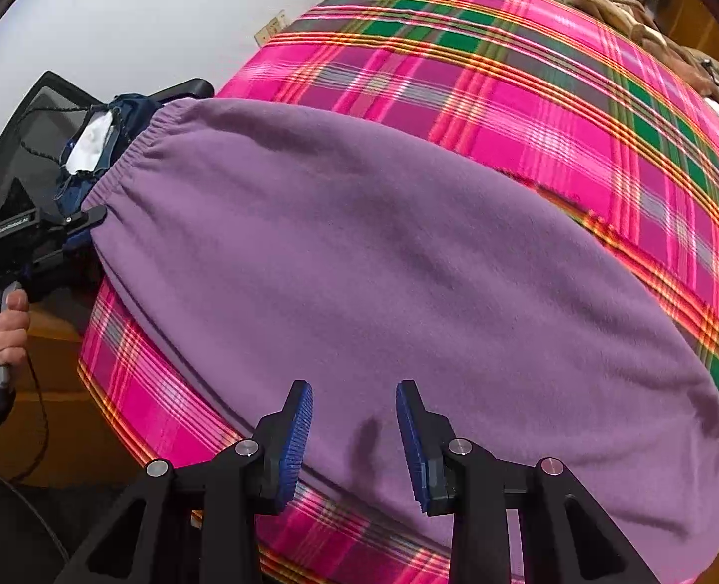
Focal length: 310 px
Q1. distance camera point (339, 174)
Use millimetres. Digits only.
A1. 181

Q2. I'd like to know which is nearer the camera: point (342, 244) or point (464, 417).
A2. point (464, 417)

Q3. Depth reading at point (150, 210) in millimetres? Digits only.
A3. 208

